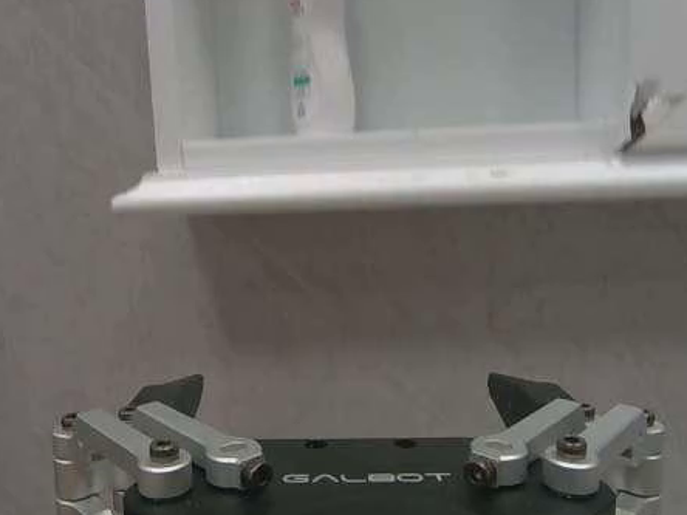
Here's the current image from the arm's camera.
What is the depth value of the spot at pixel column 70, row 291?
50cm

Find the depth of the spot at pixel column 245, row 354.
50cm

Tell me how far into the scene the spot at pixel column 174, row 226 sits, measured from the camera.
49cm

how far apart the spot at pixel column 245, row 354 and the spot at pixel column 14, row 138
26cm

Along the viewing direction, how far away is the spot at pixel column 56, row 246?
50cm

